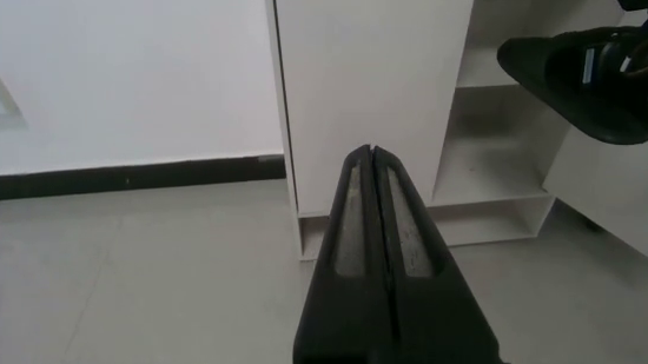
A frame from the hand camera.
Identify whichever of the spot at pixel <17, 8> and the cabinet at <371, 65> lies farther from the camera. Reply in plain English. Of the spot at pixel <17, 8> and the cabinet at <371, 65>, the one with the larger depth is the spot at pixel <17, 8>.
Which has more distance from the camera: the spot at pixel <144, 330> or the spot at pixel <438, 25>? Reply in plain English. Out of the spot at pixel <438, 25> and the spot at pixel <144, 330>, the one further from the camera is the spot at pixel <144, 330>.
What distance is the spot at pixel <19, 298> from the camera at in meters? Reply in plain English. Along the camera's viewing axis, the spot at pixel <19, 298> is 0.707 meters out.
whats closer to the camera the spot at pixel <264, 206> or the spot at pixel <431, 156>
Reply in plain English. Between the spot at pixel <264, 206> and the spot at pixel <431, 156>, the one closer to the camera is the spot at pixel <431, 156>.
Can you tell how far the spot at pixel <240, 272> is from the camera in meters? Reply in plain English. The camera sees the spot at pixel <240, 272> at a depth of 0.726 meters.
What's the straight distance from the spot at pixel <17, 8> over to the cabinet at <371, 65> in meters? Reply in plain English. The direct distance between the spot at pixel <17, 8> and the cabinet at <371, 65> works out to 0.590 meters.
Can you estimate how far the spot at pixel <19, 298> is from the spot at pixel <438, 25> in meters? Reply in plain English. In the real scene, the spot at pixel <438, 25> and the spot at pixel <19, 298> are separated by 0.831 meters, point to point.
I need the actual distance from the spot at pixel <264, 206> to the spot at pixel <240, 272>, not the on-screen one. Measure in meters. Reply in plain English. The spot at pixel <264, 206> and the spot at pixel <240, 272> are 0.152 meters apart.
